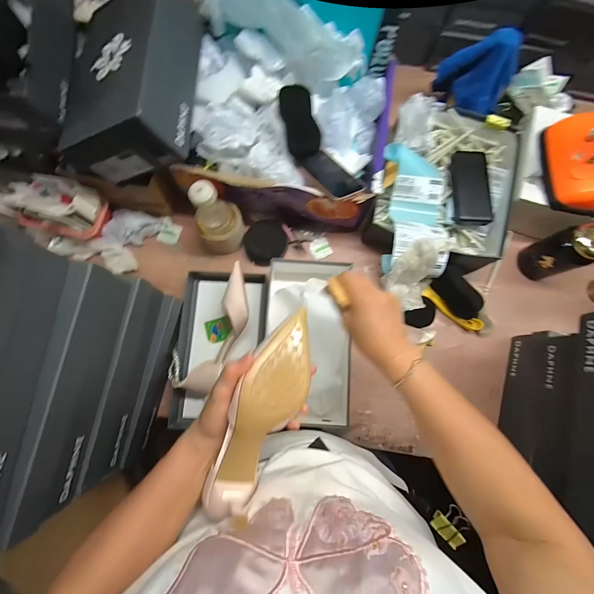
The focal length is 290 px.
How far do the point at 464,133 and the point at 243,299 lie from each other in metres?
0.586

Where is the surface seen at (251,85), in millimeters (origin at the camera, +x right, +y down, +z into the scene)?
(-85, -392, 545)

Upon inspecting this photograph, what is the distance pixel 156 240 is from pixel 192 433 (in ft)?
1.525

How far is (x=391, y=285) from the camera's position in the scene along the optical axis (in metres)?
0.581

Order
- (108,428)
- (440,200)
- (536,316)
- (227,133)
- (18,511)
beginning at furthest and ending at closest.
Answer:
1. (536,316)
2. (440,200)
3. (227,133)
4. (108,428)
5. (18,511)

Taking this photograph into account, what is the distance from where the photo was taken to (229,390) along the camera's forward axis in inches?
11.99

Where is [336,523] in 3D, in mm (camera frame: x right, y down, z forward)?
(33, 189, 246)

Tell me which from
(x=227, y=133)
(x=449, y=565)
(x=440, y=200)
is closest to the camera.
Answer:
(x=449, y=565)

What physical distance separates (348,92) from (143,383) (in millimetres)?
635

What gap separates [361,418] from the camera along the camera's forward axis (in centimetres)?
57.3

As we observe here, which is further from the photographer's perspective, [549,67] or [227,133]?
[549,67]

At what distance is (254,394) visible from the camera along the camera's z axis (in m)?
0.299

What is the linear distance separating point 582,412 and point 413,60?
34.65 inches

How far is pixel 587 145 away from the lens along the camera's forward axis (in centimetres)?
52.2

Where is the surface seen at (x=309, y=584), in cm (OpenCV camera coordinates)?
(0.9, 19.1, 19.6)

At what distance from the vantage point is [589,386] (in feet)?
1.287

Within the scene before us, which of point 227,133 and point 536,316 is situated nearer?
point 227,133

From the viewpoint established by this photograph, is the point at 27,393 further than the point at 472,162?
No

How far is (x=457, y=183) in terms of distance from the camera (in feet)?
2.017

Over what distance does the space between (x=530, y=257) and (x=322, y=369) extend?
0.522 m

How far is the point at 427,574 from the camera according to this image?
0.652 ft

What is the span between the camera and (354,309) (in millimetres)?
357

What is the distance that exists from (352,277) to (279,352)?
0.419ft
